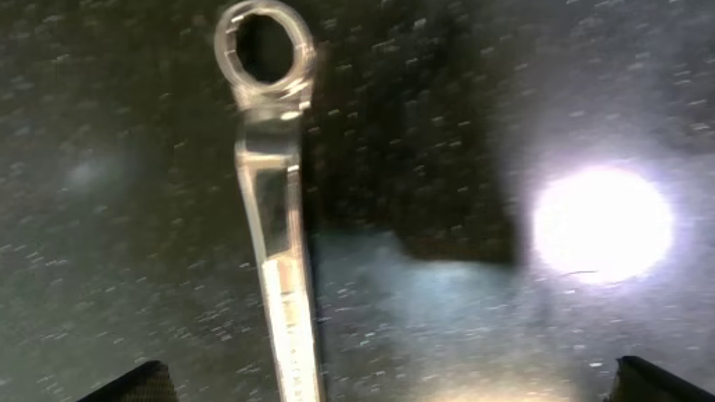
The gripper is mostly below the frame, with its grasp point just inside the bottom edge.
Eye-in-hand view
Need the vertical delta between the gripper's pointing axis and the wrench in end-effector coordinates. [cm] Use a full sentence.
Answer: Relative to where the jaws point in the wrist view, the wrench is 1.1 cm up.
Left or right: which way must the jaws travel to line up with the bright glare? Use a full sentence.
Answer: Relative to my fingers, the bright glare is on my right.
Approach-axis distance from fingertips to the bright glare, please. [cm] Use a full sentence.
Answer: The approach-axis offset between the TCP and the bright glare is 4.4 cm.
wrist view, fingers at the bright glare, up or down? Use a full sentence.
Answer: In this camera frame, the fingers aim at the bright glare once they move up.
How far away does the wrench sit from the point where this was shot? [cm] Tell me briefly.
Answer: The scene depth at the wrench is 12.9 cm.
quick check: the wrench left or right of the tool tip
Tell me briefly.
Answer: The wrench is positioned to the gripper's left.
